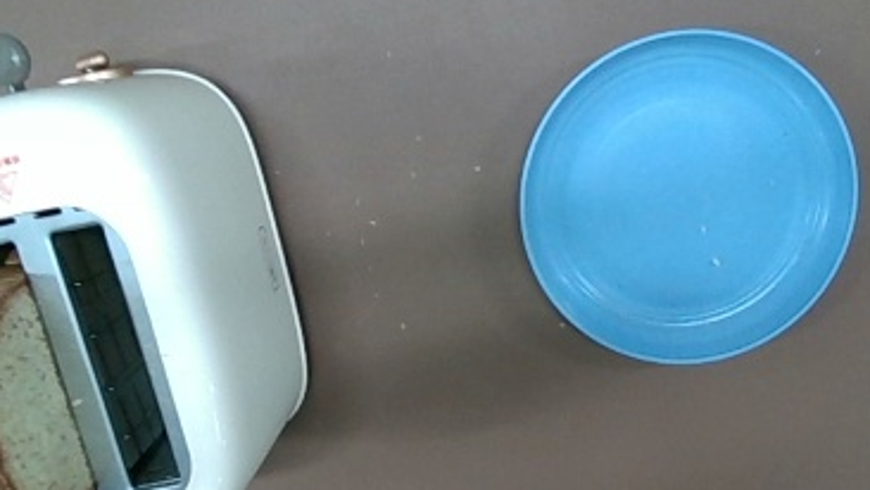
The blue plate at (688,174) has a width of 0.197 m.
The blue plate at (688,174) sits 0.550 m from the camera.
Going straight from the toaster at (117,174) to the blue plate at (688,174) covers 0.318 m.
